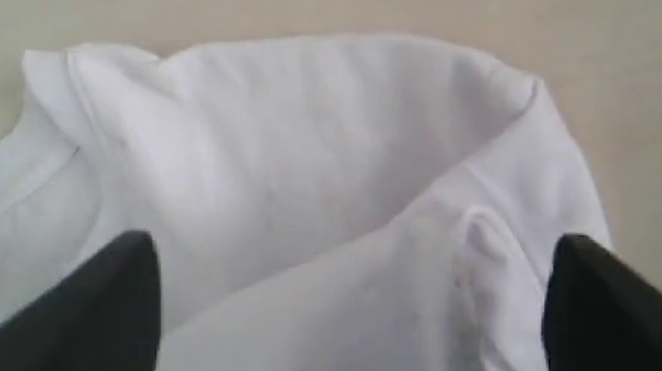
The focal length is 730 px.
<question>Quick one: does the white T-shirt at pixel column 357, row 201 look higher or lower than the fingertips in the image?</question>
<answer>Higher.</answer>
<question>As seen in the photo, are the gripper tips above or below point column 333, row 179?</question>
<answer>Below.</answer>
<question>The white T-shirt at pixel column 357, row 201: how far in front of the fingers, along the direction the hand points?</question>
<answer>5.8 centimetres.</answer>
